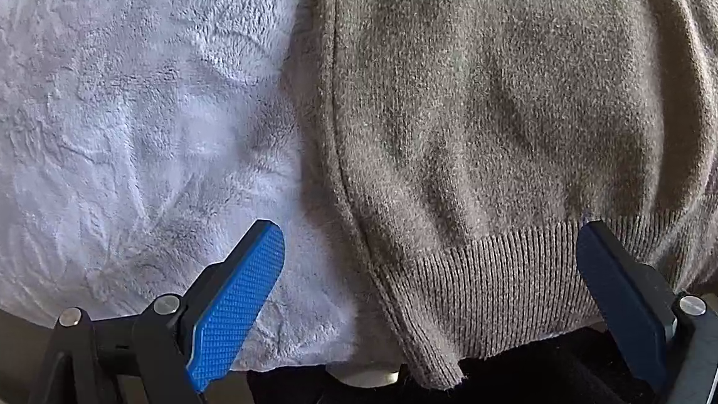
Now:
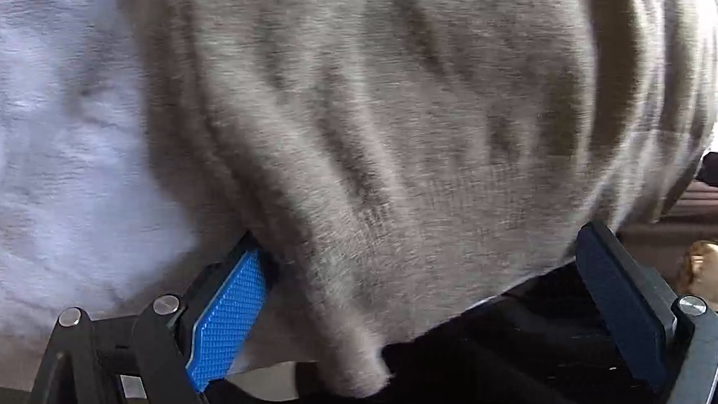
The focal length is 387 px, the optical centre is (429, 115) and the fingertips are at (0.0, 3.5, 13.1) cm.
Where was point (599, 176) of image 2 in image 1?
[663, 236]
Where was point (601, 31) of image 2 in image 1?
[667, 108]
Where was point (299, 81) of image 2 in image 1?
[414, 153]
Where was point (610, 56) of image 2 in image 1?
[674, 131]
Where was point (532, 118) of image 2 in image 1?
[602, 185]
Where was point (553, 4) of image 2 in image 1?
[623, 88]
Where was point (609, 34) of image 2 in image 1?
[675, 111]
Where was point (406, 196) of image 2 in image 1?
[489, 241]
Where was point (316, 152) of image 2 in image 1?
[416, 203]
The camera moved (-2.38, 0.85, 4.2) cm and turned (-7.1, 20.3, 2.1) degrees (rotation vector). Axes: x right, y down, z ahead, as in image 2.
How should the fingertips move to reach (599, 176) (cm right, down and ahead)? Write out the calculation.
In image 1: (663, 236)
Lens distortion: too large to triangulate
Depth ≈ 16.8 cm
Right of the camera ≈ 8.0 cm
Down from the camera ≈ 2.9 cm
From the fingertips = (right, down, depth) - fingertips = (8.0, 2.9, 16.8) - (0.0, 3.5, 13.1) = (8.0, -0.6, 3.7) cm
Would the fingertips close on that exact spot? no
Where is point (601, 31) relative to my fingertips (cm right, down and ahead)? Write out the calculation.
In image 1: (667, 108)
Lens distortion: too large to triangulate
Depth ≈ 16.3 cm
Right of the camera ≈ 8.0 cm
Down from the camera ≈ -3.9 cm
From the fingertips = (right, down, depth) - fingertips = (8.0, -3.9, 16.3) - (0.0, 3.5, 13.1) = (8.0, -7.4, 3.2) cm
Would the fingertips close on that exact spot? no
